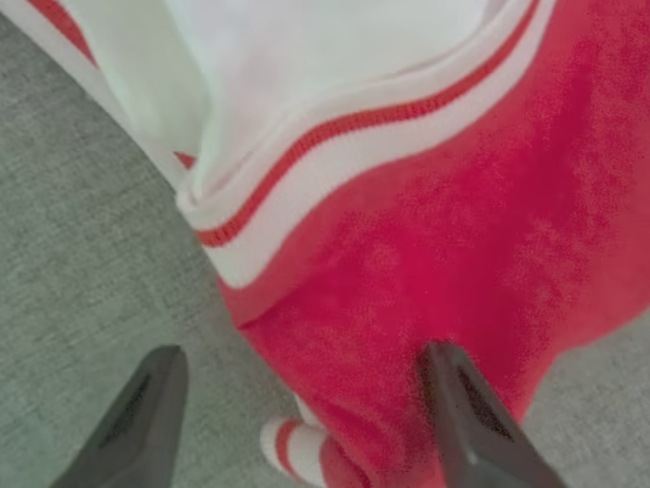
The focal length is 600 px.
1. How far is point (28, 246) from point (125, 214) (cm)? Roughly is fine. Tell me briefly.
Straight-line distance, point (28, 246) to point (125, 214): 2 centimeters.
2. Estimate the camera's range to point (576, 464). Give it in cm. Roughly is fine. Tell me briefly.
Looking through the camera, point (576, 464) is about 16 centimeters away.
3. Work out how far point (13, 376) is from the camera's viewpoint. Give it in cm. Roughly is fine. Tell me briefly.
In this image, the depth of point (13, 376) is roughly 13 centimeters.
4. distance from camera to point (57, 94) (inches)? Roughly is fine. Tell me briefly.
Seen from the camera, point (57, 94) lies at a depth of 5 inches.
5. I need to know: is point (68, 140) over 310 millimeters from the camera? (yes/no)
no
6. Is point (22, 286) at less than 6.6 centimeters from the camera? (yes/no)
no
